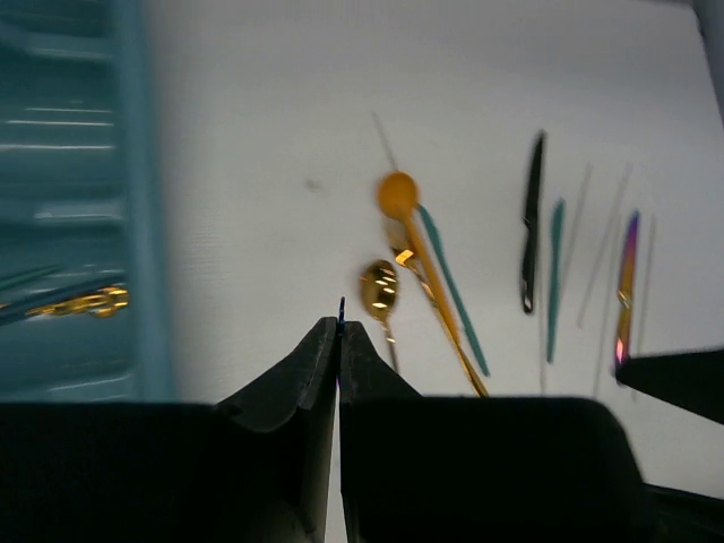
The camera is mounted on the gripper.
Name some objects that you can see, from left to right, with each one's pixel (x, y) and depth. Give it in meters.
- teal chopstick: [31, 274], 0.312 m
- teal plastic bin: [80, 199], 0.295 m
- gold utensil: [105, 302], 0.329 m
- gold spoon: [379, 284], 0.390 m
- orange spoon: [397, 192], 0.419 m
- gold utensil: [398, 242], 0.425 m
- teal chopstick: [431, 230], 0.441 m
- black knife: [532, 200], 0.486 m
- teal chopstick: [559, 212], 0.500 m
- iridescent knife: [628, 260], 0.522 m

